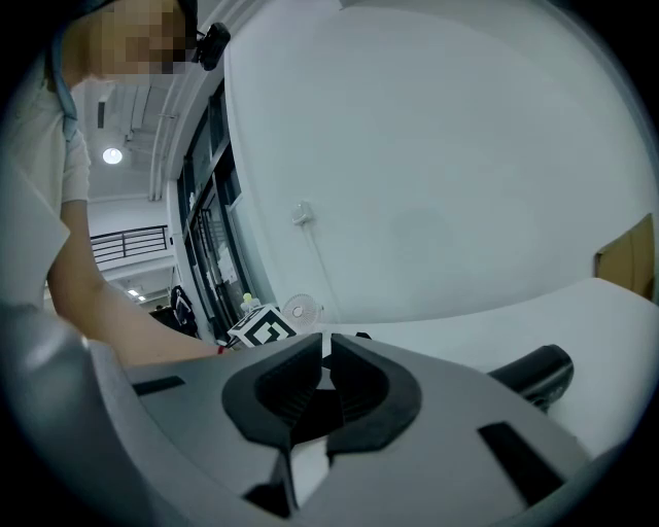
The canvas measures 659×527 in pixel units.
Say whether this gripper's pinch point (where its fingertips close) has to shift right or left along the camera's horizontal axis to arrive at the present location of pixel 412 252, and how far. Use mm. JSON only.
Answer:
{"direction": "right", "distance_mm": 290}

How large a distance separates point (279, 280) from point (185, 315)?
3.867 meters

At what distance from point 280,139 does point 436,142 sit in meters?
0.705

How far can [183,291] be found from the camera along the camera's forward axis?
2960 mm

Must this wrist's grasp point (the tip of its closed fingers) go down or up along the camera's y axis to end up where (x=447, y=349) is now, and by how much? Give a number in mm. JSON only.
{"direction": "down", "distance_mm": 137}

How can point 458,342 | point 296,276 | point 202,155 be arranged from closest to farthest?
1. point 458,342
2. point 296,276
3. point 202,155

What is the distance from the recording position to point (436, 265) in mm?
440

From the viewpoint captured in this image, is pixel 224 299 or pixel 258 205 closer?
pixel 258 205

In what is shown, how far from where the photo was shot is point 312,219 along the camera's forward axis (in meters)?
0.662

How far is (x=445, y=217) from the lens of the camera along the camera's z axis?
402 mm

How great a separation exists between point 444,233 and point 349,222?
328 mm

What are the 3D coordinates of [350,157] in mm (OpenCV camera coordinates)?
(90, -380, 517)

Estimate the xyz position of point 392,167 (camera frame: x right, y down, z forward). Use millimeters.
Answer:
(221, -308, 451)

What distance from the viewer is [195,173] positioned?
2.454 meters

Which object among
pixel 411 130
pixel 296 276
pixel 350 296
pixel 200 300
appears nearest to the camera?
pixel 411 130

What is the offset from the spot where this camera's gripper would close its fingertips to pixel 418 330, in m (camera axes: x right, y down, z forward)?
(0.256, 0.141, 0.257)

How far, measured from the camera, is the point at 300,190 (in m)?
0.667

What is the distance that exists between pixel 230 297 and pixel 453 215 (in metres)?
2.705

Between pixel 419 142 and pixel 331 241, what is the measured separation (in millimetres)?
482

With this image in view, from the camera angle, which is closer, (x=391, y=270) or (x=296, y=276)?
(x=391, y=270)

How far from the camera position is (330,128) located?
52.6 centimetres

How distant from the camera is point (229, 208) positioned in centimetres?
174.0

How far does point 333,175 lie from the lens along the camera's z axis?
56.9 cm

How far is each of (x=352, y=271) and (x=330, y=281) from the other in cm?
12.1

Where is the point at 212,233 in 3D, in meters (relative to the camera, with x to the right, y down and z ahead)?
(-1.825, -0.424, 2.153)

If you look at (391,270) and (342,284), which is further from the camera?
(342,284)

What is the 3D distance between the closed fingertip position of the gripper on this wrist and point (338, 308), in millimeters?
594
